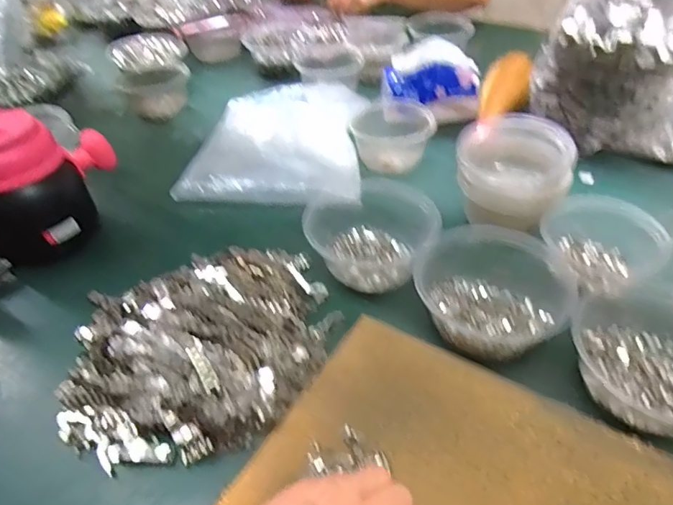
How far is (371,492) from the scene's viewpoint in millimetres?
283

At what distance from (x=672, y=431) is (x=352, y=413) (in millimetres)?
239

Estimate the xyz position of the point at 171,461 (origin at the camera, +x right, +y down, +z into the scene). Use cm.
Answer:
(-12.8, 16.2, 37.7)

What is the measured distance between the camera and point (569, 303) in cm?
39.4

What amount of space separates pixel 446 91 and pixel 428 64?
1.96 inches

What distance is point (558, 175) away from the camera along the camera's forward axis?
1.643 ft

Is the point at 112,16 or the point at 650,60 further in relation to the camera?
the point at 112,16

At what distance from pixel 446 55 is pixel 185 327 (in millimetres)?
541

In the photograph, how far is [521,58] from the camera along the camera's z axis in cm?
76.1

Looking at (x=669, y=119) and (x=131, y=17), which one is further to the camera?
(x=131, y=17)

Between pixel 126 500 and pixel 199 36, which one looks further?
pixel 199 36

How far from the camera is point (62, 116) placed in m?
0.651

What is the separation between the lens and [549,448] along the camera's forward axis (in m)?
0.359

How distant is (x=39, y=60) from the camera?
2.756ft

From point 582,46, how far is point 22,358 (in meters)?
0.708

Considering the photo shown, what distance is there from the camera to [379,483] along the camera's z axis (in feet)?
0.957

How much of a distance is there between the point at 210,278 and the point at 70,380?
0.141 m

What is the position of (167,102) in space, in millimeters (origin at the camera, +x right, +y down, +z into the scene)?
(-276, -246, 808)

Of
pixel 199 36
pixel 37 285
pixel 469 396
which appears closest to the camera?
pixel 469 396

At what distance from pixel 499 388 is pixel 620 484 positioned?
0.106m

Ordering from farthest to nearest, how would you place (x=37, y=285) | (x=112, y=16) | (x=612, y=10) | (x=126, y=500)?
(x=112, y=16), (x=612, y=10), (x=37, y=285), (x=126, y=500)

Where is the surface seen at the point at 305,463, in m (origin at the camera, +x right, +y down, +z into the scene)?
(-0.022, 0.155, 0.356)

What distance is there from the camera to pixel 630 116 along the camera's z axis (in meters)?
0.680
